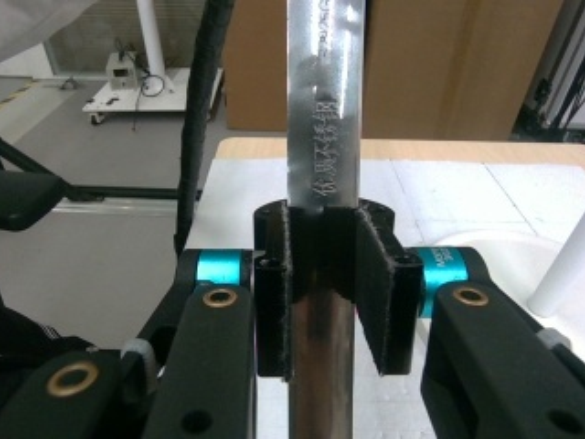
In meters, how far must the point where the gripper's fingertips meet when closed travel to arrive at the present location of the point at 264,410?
0.204

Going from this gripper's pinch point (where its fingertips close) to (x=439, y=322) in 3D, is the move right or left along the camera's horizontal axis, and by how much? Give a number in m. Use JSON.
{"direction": "right", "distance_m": 0.019}

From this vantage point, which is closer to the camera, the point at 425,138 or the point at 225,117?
the point at 425,138

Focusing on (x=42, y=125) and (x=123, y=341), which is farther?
(x=42, y=125)

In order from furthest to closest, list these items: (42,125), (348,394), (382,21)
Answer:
(42,125) → (382,21) → (348,394)

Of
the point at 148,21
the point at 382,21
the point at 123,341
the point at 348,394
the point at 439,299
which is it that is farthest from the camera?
the point at 148,21

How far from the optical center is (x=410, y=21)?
1.834m

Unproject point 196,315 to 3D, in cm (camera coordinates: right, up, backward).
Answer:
(-1.5, -1.5, -6.1)

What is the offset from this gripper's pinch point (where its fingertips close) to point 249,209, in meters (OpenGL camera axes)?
(-0.055, 0.018, -0.344)

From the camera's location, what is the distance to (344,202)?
0.320 ft

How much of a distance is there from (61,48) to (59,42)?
0.112 feet

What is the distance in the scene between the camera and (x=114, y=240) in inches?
55.65

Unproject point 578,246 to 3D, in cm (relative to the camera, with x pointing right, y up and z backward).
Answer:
(20.3, -1.9, -28.7)

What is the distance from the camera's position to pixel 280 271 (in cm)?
7.6

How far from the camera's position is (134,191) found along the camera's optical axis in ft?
5.146

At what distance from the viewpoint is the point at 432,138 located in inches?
84.90

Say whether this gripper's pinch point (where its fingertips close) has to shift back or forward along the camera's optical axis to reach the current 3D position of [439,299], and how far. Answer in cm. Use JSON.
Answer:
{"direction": "back", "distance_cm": 4.5}

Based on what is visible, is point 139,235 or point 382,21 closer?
point 139,235

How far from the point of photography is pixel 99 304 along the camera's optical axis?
1.182 metres

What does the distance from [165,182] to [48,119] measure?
1038mm

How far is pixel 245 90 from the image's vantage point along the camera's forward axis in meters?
2.079

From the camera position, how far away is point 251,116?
7.094 feet

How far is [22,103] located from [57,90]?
24.8 cm

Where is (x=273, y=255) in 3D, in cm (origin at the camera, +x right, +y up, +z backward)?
(-0.4, -0.7, -7.9)

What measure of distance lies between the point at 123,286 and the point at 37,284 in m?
0.281

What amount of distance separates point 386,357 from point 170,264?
1.325 meters

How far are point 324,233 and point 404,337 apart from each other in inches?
1.26
